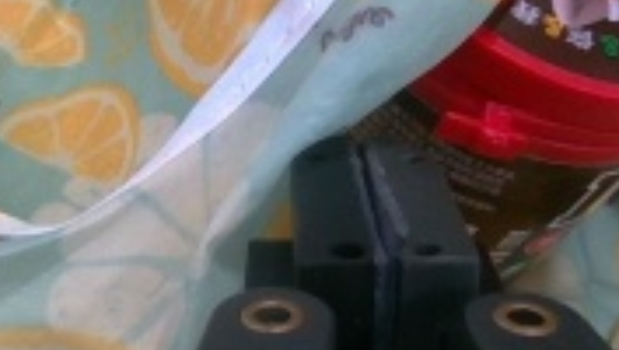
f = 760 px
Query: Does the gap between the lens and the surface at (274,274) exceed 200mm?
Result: No
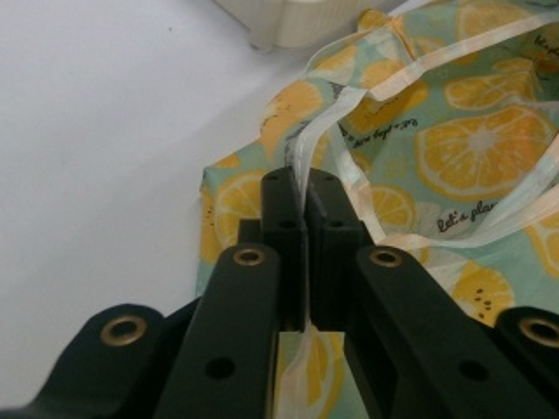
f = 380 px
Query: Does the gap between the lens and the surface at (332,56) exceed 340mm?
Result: No
